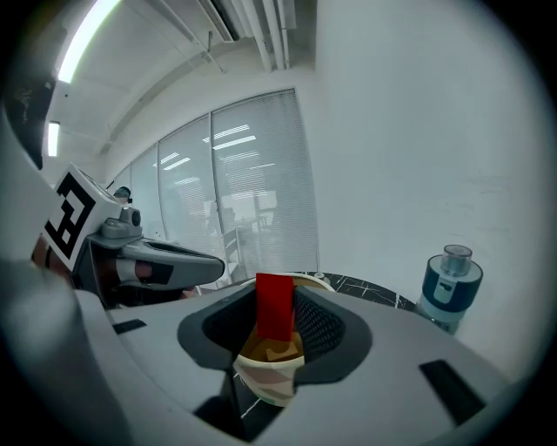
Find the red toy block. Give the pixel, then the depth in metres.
(273, 305), 0.10 m
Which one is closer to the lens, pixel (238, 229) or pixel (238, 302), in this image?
I'd say pixel (238, 302).
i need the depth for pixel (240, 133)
That's 1.30 m.
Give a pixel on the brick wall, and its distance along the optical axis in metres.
The camera can't see the brick wall from here.
